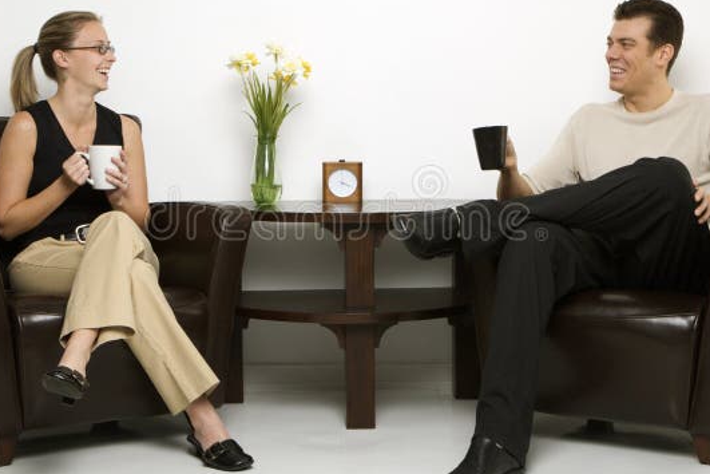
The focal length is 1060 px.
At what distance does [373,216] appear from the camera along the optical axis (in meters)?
2.99

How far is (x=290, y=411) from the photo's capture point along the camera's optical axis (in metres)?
3.27

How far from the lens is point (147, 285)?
2636mm

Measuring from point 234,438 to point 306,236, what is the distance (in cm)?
91

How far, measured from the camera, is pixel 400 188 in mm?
3617

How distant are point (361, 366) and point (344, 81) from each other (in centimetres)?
104

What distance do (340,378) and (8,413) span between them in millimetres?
1363

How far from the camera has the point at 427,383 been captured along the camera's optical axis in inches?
145

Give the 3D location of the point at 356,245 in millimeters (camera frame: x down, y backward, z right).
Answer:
(25, -3032, 4)

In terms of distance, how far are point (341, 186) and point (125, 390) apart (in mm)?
1041

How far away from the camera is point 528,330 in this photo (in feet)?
8.39

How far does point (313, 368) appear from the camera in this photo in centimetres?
369

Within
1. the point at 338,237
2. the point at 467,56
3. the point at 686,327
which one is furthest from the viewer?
the point at 467,56

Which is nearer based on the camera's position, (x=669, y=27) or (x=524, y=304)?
(x=524, y=304)

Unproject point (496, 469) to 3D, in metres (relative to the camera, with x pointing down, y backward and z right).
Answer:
(0.53, -2.43, 0.32)

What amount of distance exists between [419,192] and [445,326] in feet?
1.61

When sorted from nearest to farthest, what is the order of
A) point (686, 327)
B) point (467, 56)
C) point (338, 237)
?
point (686, 327), point (338, 237), point (467, 56)

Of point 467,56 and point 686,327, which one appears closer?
point 686,327

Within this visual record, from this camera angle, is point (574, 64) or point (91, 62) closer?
point (91, 62)

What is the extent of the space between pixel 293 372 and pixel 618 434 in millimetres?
1195

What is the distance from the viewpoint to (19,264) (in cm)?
278

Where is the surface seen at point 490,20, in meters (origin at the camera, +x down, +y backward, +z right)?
(-0.74, -3.59, 0.46)

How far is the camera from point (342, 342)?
10.1ft
